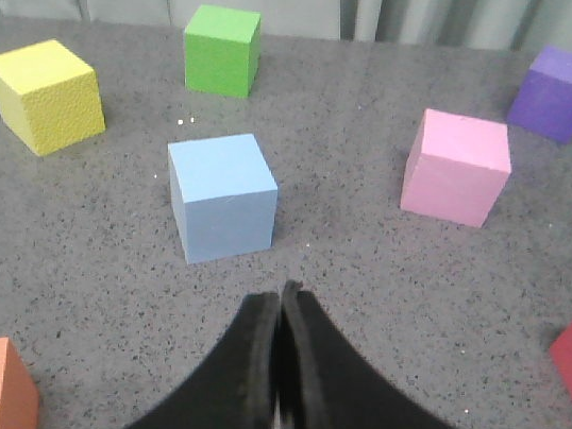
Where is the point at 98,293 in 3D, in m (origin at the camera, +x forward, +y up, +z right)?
(0.332, -0.050, -0.119)

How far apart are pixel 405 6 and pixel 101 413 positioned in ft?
1.76

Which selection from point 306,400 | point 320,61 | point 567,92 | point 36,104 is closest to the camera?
point 306,400

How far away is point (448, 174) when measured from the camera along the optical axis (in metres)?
0.38

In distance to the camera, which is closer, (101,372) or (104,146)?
(101,372)

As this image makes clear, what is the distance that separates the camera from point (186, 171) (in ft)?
1.08

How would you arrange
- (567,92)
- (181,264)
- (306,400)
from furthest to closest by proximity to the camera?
(567,92) > (181,264) > (306,400)

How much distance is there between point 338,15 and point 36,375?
47.9 cm

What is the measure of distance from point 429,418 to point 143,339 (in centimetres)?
26.9

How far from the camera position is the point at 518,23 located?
62.2 cm

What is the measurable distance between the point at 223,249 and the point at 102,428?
130 millimetres

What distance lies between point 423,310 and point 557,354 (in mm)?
82

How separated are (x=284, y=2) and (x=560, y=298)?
0.41 metres

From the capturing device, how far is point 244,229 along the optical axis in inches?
13.64

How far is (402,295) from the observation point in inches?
13.94

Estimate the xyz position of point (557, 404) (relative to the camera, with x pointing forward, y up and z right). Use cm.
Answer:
(31.1, -11.0, 15.8)

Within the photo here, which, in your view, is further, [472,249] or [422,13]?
[422,13]

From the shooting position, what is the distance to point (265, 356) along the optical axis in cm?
9.0

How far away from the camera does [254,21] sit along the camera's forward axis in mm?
487

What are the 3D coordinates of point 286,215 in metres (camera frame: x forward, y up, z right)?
(0.396, 0.000, 0.000)

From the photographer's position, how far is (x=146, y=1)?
1.865ft

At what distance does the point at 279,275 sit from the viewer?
0.36m

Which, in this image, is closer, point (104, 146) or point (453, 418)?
point (453, 418)
